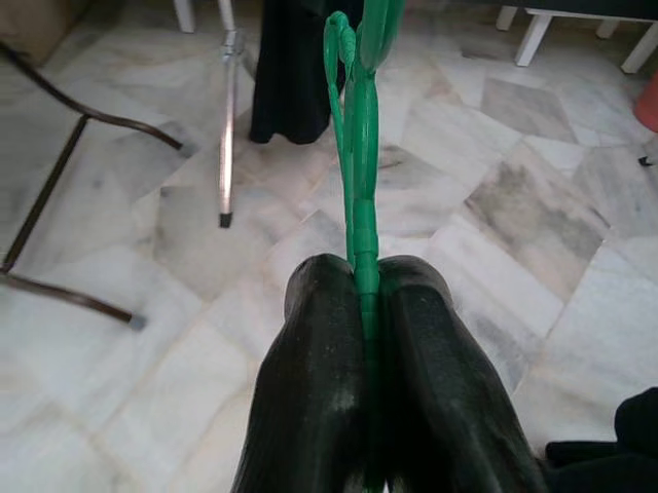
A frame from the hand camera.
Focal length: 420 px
Of the spot at pixel 259,282 and the spot at pixel 329,268, the more distant from the viewpoint is the spot at pixel 259,282.
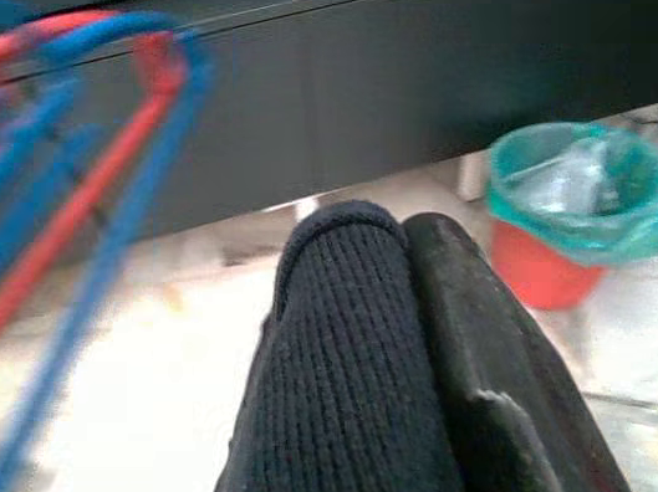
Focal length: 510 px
Of the spot at pixel 194,455 and the spot at pixel 209,300, the more distant from the viewpoint is the spot at pixel 209,300.
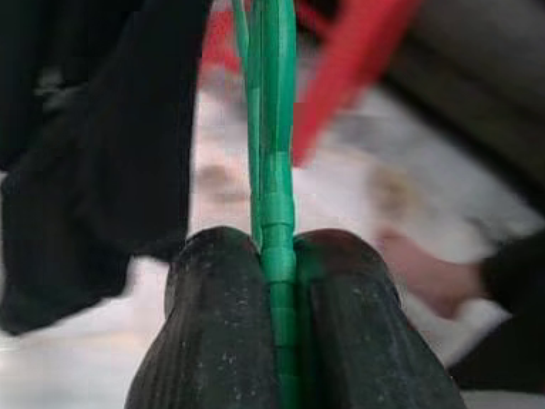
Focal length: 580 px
Of the spot at pixel 275,233 and the spot at pixel 332,339, the more distant from the viewpoint is the spot at pixel 275,233.
